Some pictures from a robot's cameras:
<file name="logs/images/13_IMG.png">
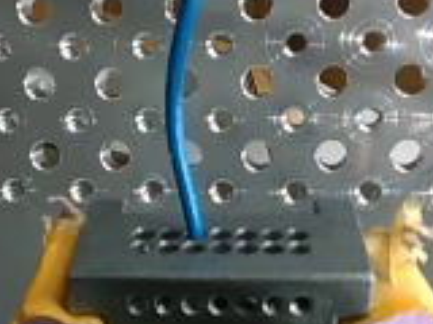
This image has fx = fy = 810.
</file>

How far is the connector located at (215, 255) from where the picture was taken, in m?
0.117
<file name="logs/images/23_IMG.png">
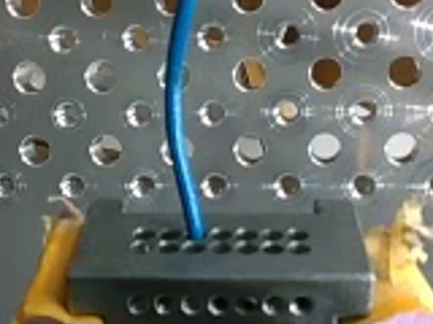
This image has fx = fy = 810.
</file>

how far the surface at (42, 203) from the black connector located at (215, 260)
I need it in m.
0.127
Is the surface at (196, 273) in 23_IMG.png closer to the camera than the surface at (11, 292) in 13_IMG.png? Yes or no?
Yes.
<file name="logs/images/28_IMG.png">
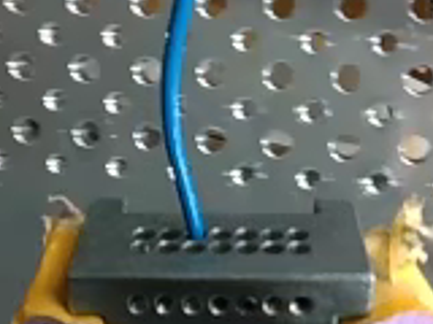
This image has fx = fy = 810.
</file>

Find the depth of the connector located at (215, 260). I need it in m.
0.116
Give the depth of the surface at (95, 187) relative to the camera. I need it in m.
0.261
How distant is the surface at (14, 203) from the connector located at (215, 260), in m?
0.166
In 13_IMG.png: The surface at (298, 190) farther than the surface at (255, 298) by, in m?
0.114
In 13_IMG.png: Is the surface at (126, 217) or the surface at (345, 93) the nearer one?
surface at (126, 217)
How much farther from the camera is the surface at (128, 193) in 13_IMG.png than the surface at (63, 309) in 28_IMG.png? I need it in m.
0.114
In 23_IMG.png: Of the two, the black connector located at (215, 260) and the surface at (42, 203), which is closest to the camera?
black connector located at (215, 260)
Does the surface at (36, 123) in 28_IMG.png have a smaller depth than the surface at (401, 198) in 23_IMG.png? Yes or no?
No.
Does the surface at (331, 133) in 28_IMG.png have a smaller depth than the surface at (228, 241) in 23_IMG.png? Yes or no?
No.
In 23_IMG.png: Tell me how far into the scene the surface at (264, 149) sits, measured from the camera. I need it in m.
0.223
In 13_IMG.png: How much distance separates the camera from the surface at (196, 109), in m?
0.225
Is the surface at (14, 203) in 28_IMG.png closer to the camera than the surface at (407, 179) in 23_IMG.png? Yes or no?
No.
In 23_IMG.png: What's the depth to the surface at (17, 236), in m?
0.235
